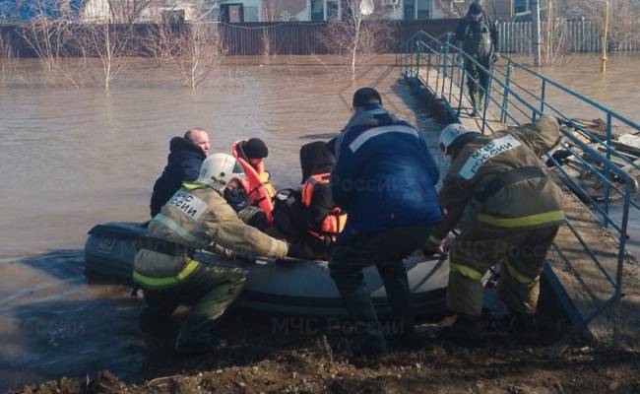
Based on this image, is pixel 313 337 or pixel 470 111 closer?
pixel 313 337

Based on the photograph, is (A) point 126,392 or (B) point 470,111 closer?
(A) point 126,392

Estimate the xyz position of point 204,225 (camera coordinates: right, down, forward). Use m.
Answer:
(-0.79, 0.19, 5.48)

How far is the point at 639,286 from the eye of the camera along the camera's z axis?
562 centimetres

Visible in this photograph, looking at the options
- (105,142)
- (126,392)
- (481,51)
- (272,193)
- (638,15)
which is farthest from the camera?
(638,15)

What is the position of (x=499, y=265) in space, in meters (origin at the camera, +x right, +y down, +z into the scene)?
(1.38, 0.52, 6.10)

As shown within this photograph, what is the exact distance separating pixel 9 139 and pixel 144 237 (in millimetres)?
10809

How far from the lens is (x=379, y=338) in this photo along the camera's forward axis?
508 cm

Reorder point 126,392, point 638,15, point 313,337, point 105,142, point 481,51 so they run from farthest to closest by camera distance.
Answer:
point 638,15 → point 105,142 → point 481,51 → point 313,337 → point 126,392

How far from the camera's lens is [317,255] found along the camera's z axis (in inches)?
254

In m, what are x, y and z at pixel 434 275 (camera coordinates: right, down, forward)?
(0.87, 0.60, 6.08)

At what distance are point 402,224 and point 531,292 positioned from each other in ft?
4.53

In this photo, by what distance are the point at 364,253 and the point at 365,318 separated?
44 centimetres

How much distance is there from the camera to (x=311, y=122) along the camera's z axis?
53.1ft

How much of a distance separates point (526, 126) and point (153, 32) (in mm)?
25509

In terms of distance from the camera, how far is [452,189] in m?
5.42

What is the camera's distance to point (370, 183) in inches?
193

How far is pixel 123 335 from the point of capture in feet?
20.8

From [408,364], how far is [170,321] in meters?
2.28

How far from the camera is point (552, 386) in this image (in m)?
4.56

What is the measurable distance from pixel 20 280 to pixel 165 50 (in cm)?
1859

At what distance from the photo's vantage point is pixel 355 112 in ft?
17.6

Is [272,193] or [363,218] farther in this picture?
[272,193]
